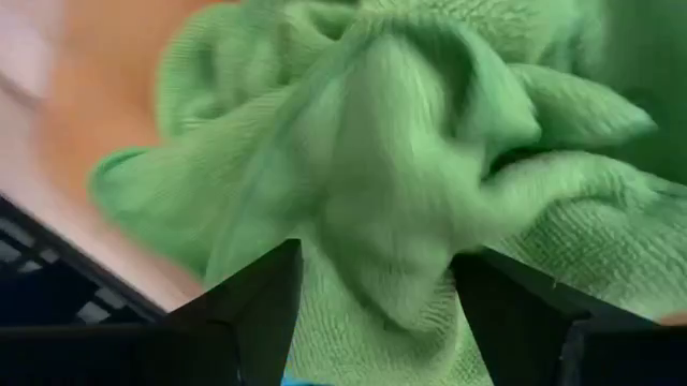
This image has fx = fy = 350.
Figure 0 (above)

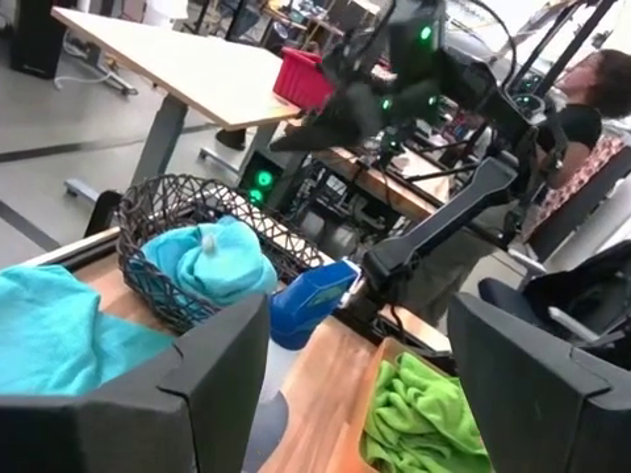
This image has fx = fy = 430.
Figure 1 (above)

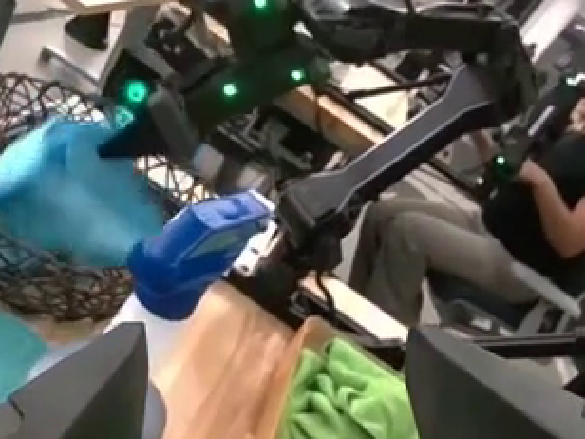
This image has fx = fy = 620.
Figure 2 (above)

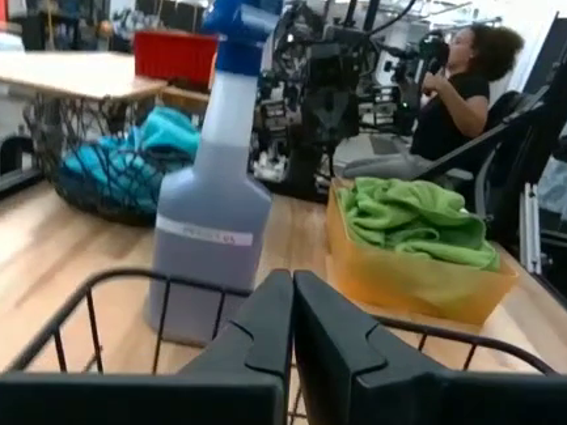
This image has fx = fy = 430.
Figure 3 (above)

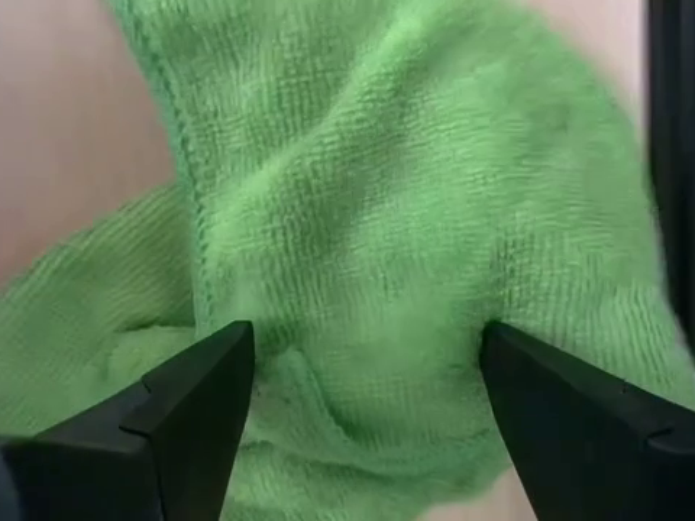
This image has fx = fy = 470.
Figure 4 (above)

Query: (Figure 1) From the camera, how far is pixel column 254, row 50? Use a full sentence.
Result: Relative to the camera, pixel column 254, row 50 sits at a depth of 2977 millimetres.
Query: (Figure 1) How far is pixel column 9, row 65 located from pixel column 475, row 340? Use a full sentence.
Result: The actual distance between pixel column 9, row 65 and pixel column 475, row 340 is close to 3801 millimetres.
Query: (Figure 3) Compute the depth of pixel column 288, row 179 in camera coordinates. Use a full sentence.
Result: Pixel column 288, row 179 has a depth from the camera of 768 millimetres.
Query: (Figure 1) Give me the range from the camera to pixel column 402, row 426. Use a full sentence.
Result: From where the picture was taken, pixel column 402, row 426 is about 537 millimetres away.
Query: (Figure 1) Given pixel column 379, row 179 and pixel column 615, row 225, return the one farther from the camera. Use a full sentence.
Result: Of pixel column 379, row 179 and pixel column 615, row 225, the one sitting further away is pixel column 615, row 225.
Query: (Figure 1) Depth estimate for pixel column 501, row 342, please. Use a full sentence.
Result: Pixel column 501, row 342 appears at a camera distance of 80 millimetres.
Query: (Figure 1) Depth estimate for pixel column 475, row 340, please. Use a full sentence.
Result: From where the picture was taken, pixel column 475, row 340 is about 90 millimetres away.
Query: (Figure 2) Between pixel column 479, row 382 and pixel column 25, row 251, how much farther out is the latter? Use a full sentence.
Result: Seen from the camera, pixel column 25, row 251 lies further off than pixel column 479, row 382 by about 412 millimetres.
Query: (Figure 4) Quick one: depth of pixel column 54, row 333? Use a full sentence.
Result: Pixel column 54, row 333 has a depth from the camera of 129 millimetres.
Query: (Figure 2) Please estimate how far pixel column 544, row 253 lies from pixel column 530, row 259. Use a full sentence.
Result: Pixel column 530, row 259 lies at a distance from pixel column 544, row 253 of about 48 millimetres.
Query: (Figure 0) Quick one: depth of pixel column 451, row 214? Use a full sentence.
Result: The range from the camera to pixel column 451, row 214 is 87 millimetres.
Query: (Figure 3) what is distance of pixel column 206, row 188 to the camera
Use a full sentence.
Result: In camera coordinates, pixel column 206, row 188 has a depth of 310 millimetres.
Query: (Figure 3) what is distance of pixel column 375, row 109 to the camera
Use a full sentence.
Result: The camera depth at pixel column 375, row 109 is 598 millimetres.
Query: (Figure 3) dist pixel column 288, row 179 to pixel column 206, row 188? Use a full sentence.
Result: The straight-line distance between pixel column 288, row 179 and pixel column 206, row 188 is 465 millimetres.
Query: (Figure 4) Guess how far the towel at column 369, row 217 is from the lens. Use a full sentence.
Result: The distance from the camera to the towel at column 369, row 217 comes out to 119 millimetres.
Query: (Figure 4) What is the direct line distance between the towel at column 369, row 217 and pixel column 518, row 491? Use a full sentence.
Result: A straight line from the towel at column 369, row 217 to pixel column 518, row 491 would be 128 millimetres long.
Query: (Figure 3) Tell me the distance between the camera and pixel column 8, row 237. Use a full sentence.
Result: The distance between the lens and pixel column 8, row 237 is 433 millimetres.
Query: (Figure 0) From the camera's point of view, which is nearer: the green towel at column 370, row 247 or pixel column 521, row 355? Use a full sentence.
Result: Looking at the green towel at column 370, row 247 and pixel column 521, row 355, the camera sits closer to pixel column 521, row 355.
